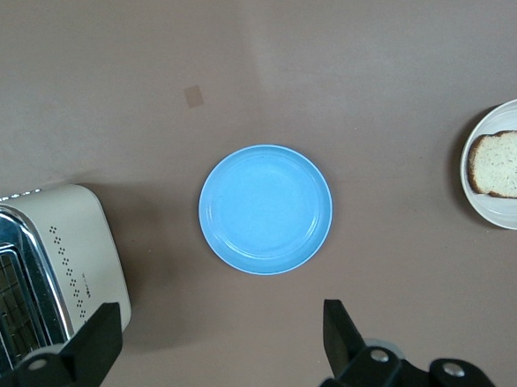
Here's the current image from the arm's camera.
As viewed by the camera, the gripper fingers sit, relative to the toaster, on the right.
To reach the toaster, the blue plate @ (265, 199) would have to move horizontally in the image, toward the left.
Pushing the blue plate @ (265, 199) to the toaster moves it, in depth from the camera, closer
